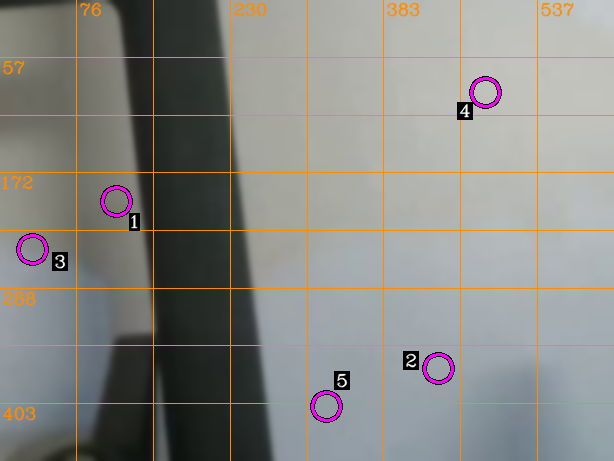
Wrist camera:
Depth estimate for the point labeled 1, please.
250mm
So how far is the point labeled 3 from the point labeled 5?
69mm
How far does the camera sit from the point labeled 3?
247mm
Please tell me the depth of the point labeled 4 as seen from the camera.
260mm
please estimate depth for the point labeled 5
251mm
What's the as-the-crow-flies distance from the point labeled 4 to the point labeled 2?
59mm
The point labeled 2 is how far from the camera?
254mm
